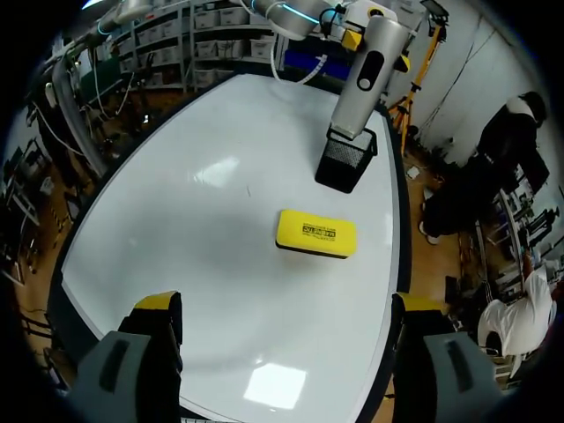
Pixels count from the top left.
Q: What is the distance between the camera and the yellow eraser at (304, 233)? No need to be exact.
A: 0.24m
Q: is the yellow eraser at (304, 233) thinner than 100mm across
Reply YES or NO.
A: YES
